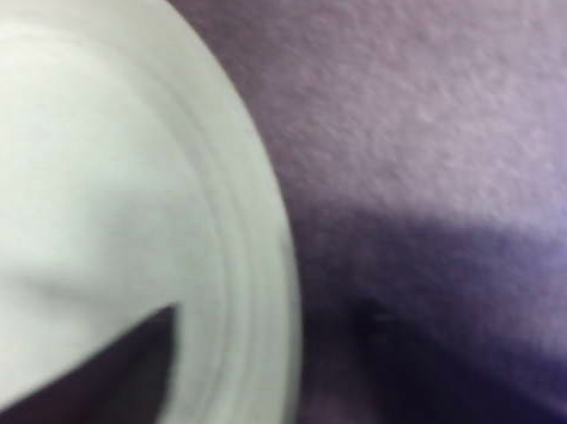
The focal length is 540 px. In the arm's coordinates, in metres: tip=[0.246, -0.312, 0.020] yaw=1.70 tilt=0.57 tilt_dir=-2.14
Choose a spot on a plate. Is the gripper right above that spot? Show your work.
Plate: pixel (79, 184)
Going straight down, the gripper lands at: (282, 314)
Gap right in the image ≈ -0.068 m
Gap up in the image ≈ 0.035 m
Image right, in the arm's axes = (cos(yaw), sin(yaw)) = (cos(1.70), sin(1.70)) = (-0.129, 0.992)
Image up, in the arm's axes = (-sin(yaw), cos(yaw)) = (-0.992, -0.129)
Move = gap right × image right + gap up × image up = -0.068 × (-0.129, 0.992) + 0.035 × (-0.992, -0.129) = (-0.026, -0.072) m
New position = tip + move = (0.246, -0.312) + (-0.026, -0.072) = (0.220, -0.384) m
Length of the move = √((-0.026)² + (-0.072)²) = 0.077 m
Lined up (within 0.02 m)? 0.077 ≥ 0.02, so no
